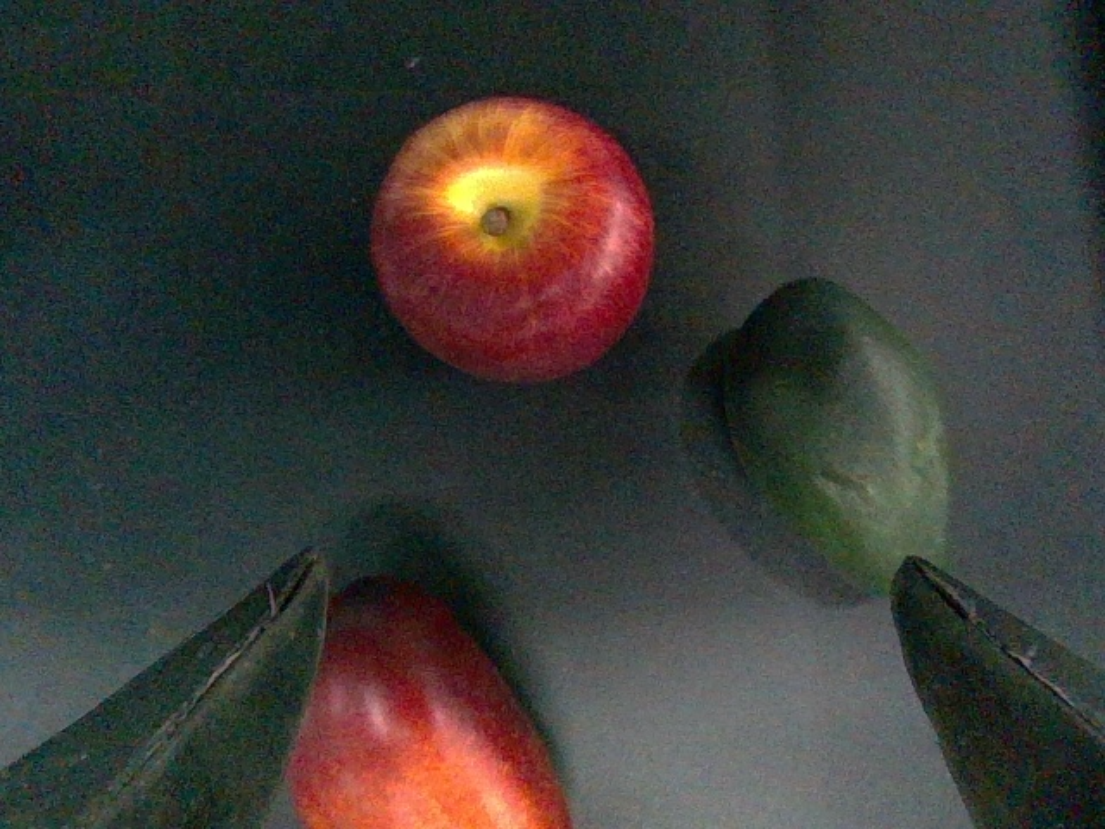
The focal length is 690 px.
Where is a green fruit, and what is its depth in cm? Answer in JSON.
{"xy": [838, 432], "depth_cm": 18.6}
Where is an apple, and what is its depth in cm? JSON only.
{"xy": [511, 235], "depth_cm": 17.4}
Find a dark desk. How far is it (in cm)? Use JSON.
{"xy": [173, 396], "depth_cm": 23.3}
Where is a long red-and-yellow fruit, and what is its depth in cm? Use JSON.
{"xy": [425, 719], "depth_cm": 17.7}
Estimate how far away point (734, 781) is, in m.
0.215
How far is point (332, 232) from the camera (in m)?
0.242
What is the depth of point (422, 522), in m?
0.226
